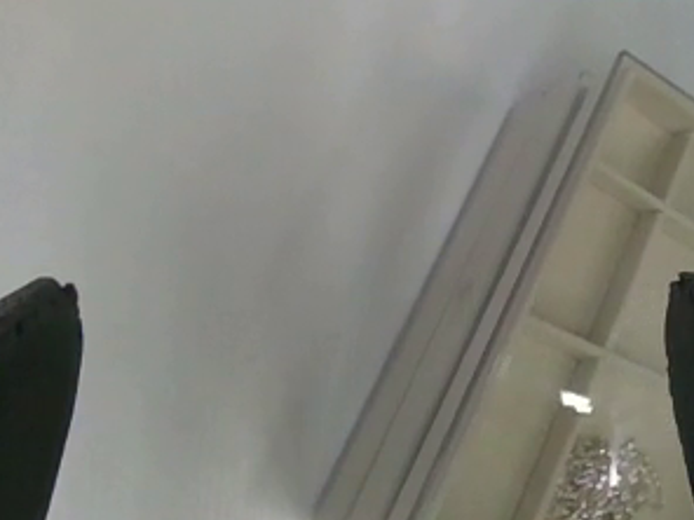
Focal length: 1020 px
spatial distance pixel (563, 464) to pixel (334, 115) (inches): 7.6
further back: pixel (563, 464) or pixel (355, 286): pixel (355, 286)
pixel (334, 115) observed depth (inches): 19.3
